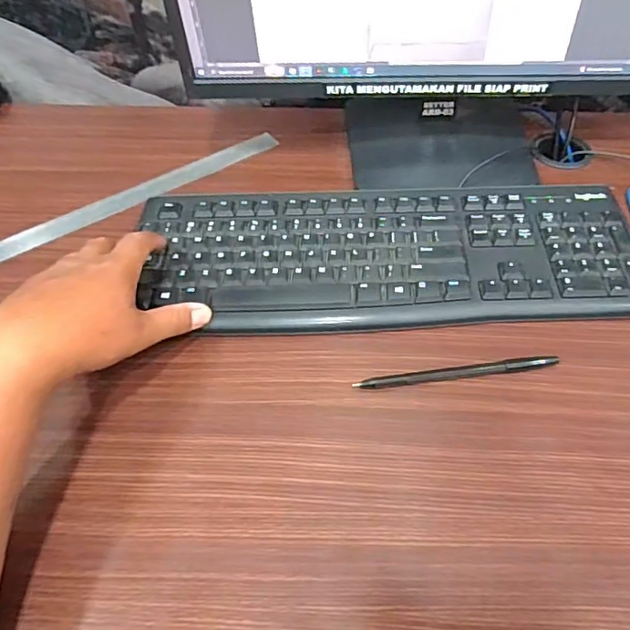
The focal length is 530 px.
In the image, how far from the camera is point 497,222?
0.448 metres

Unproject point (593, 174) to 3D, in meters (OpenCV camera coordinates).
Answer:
(0.286, -0.144, 0.502)

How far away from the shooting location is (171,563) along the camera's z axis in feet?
1.088

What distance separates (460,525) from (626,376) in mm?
169

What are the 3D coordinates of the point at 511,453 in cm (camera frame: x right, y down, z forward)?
(13.2, 9.1, 34.4)

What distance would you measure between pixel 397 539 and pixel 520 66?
41.9cm

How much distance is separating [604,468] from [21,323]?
366 mm

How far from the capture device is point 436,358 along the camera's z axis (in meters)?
0.393

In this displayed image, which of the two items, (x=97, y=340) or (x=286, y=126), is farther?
(x=286, y=126)

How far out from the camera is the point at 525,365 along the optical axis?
37.8cm

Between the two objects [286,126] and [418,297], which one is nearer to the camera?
[418,297]

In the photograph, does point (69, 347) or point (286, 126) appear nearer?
point (69, 347)

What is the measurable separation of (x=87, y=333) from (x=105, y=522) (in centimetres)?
11.7

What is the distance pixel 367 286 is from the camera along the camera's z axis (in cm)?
42.1

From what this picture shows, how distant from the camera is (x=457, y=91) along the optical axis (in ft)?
1.588

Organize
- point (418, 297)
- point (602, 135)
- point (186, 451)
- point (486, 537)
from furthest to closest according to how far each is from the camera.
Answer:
point (602, 135) → point (418, 297) → point (186, 451) → point (486, 537)

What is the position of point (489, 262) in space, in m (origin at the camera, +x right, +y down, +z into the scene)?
(0.147, -0.045, 0.422)

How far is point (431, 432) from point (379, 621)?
114mm

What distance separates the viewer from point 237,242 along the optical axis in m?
0.462

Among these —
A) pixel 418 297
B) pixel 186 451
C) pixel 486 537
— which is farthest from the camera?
pixel 418 297

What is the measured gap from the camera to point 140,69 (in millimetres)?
641

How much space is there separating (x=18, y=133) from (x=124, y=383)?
39.2 cm

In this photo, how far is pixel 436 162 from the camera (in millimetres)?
527
